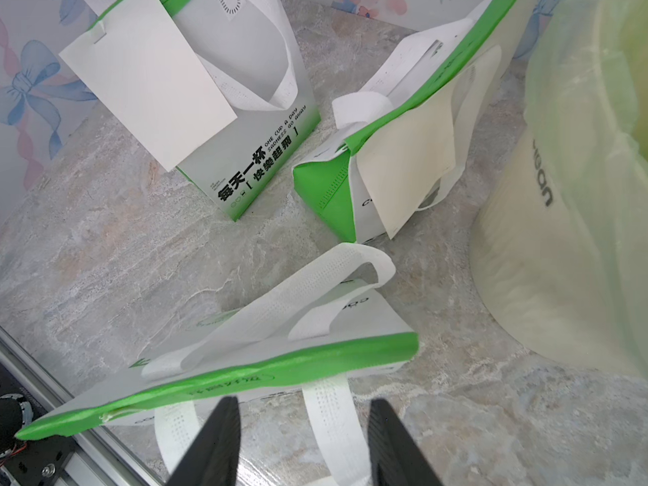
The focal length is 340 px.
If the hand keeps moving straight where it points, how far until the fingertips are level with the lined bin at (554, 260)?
Something like 13.2 centimeters.
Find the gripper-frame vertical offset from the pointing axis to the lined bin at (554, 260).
You'd move 3.5 centimeters down.
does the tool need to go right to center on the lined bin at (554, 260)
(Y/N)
Y
